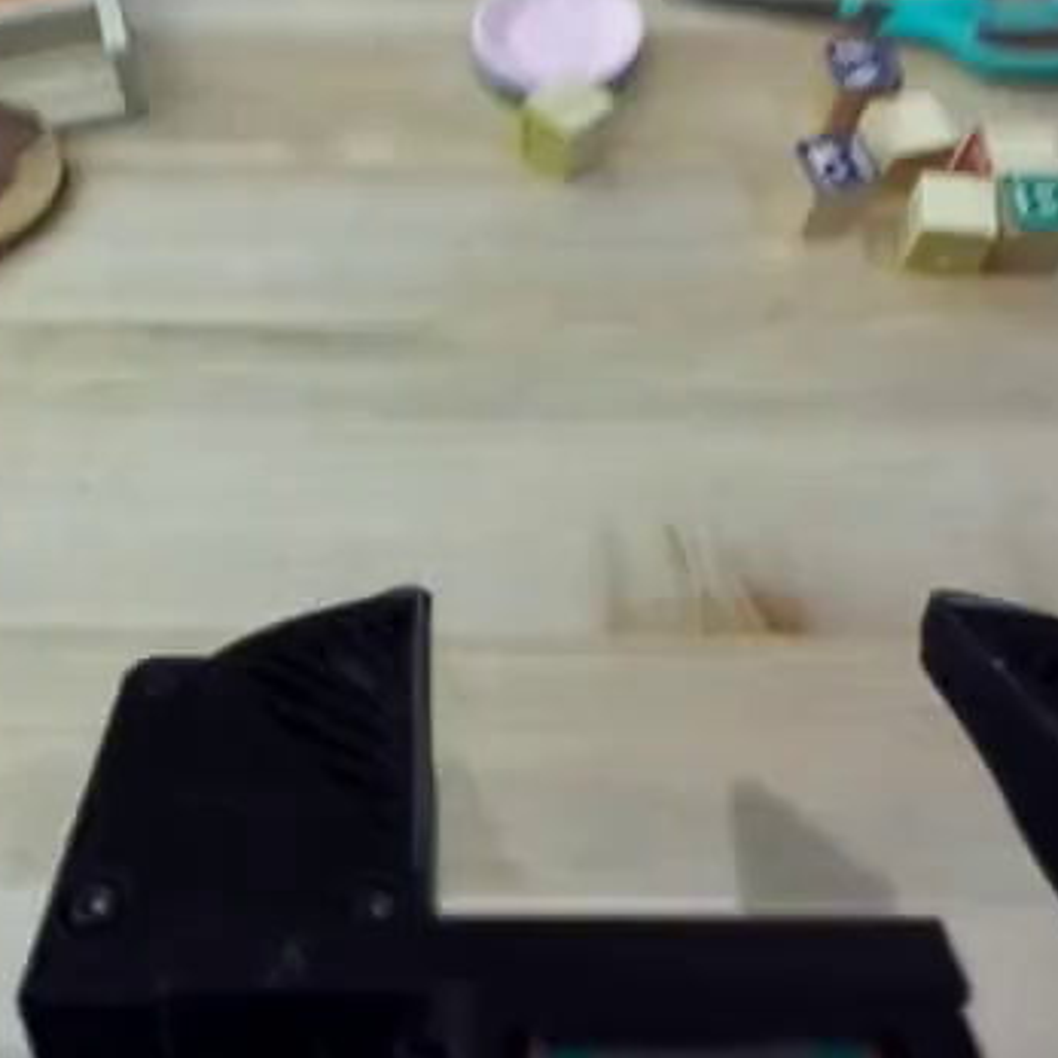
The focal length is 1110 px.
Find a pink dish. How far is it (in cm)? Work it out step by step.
Position in the image: (559, 22)
Endpoints: (474, 28), (641, 28)
Size in the image = 641 - 474 = 167 px
Real size ≈ 7.9 cm
Distance = focal length × real size / size in the image = 1110 × 7.9 / 167 = 52.5 cm
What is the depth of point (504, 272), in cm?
47.7
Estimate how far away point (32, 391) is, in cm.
45.2
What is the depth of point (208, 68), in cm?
53.9
